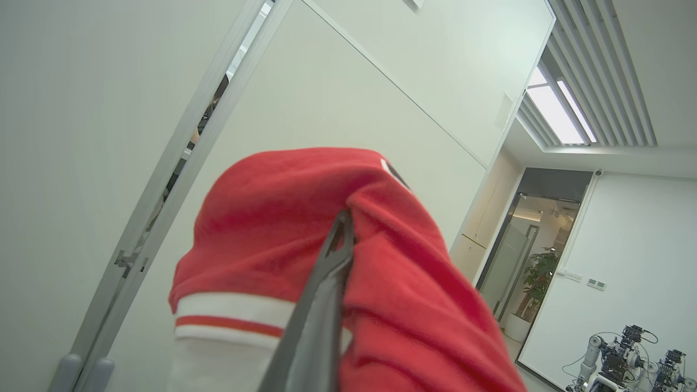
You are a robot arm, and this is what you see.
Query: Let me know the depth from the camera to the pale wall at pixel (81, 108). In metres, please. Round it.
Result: 0.52 m
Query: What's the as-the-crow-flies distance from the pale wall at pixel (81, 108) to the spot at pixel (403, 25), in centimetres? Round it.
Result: 88 cm
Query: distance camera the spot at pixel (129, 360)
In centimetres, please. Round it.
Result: 64 cm
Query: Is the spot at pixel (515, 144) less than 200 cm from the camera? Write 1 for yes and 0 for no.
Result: 0
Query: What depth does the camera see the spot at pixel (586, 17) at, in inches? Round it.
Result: 77 in
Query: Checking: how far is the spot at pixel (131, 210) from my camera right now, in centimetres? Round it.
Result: 59 cm
